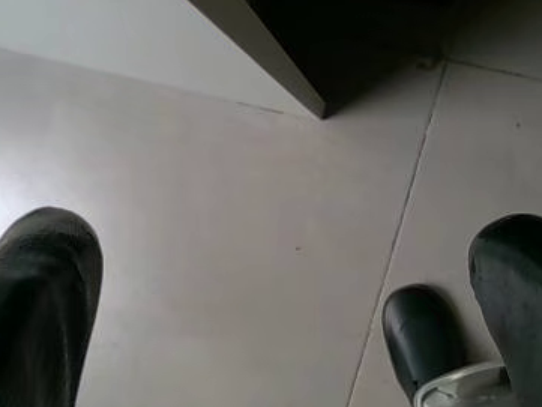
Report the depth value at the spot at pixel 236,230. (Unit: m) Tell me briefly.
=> Close to 0.679m.
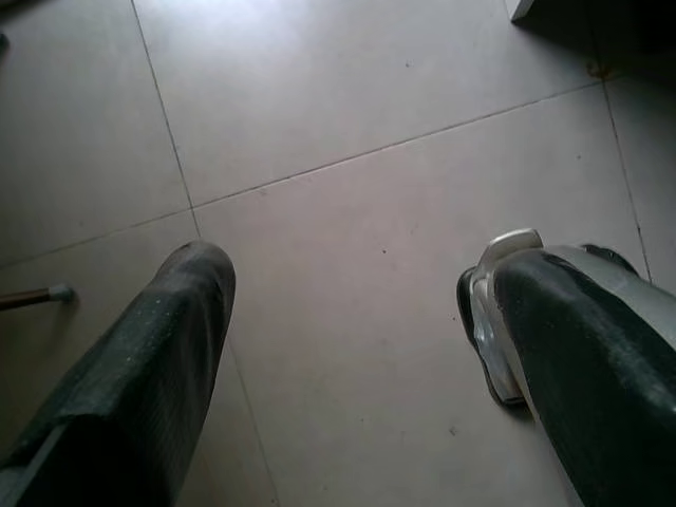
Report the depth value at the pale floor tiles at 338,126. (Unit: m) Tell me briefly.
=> Close to 0.613m.
